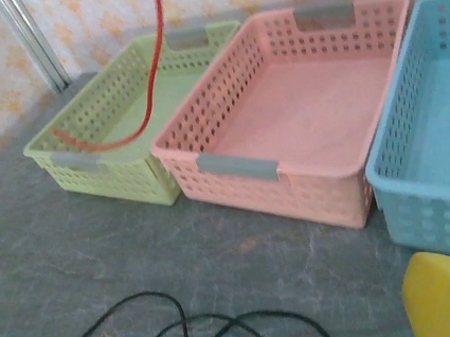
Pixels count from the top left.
[request] Taking the pink basket seen at 270,136 as the fixed target, in which direction, right or left, must the blue basket seen at 449,201 travel within the frame?
[reply] Left
[request] Considering only the image's vertical axis, to reach the pink basket seen at 270,136, which way does the blue basket seen at 449,201 need to move?
[reply] Up
[request] If a person carried the pink basket seen at 270,136 to the blue basket seen at 449,201, would they be moving it farther from the camera or closer to the camera?
[reply] Closer
